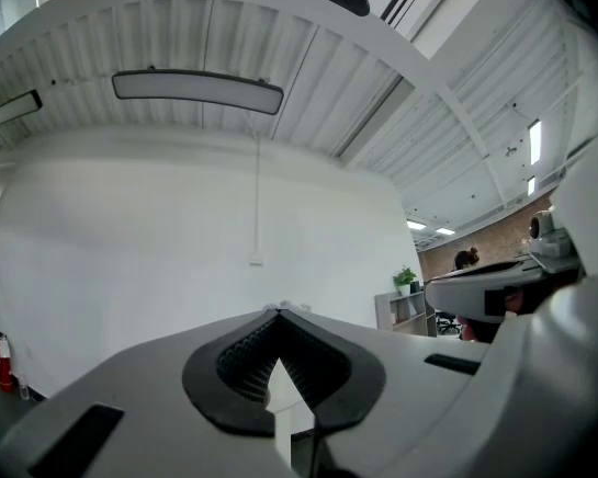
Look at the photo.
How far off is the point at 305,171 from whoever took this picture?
1.58 m

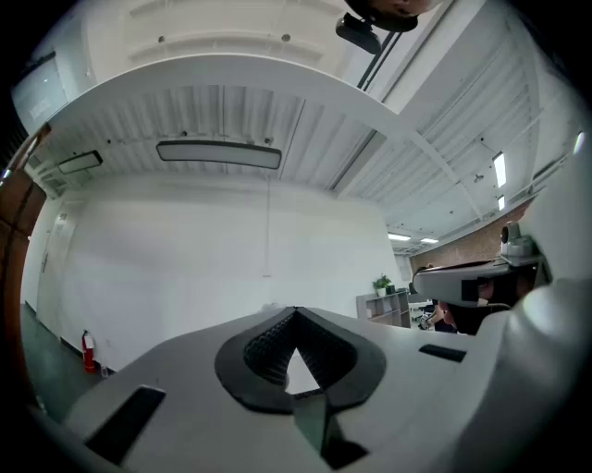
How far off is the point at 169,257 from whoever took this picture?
1.09 m

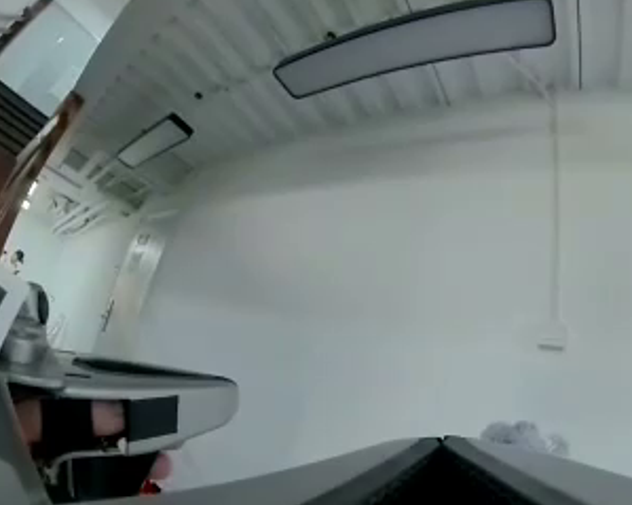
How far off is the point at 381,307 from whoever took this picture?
1.30 m

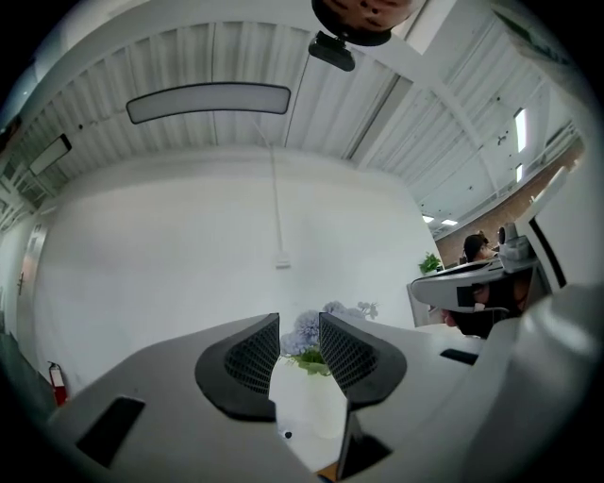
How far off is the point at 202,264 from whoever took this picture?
0.73 m

